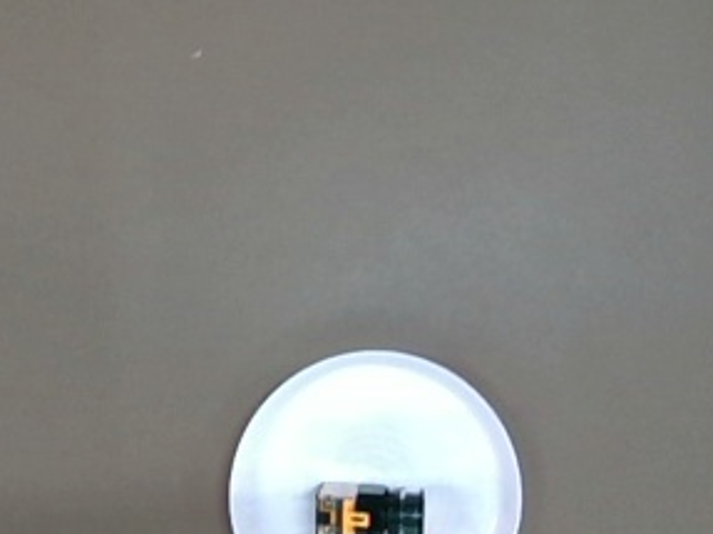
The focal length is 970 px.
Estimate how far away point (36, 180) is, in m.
0.64
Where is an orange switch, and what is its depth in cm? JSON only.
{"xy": [368, 512], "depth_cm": 59.1}
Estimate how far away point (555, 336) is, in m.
0.63
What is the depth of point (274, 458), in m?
0.63
